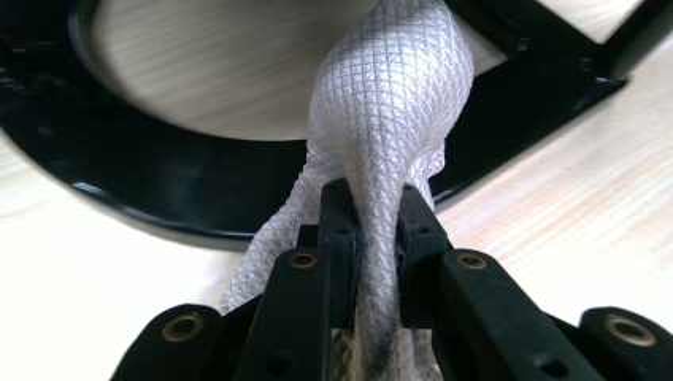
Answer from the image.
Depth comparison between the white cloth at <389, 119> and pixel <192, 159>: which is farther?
pixel <192, 159>
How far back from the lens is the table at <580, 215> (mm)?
131
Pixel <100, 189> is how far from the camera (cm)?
11.8
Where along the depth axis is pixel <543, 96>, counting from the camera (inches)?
5.8
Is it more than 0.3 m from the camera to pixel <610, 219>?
no
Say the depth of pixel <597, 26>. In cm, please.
18.4
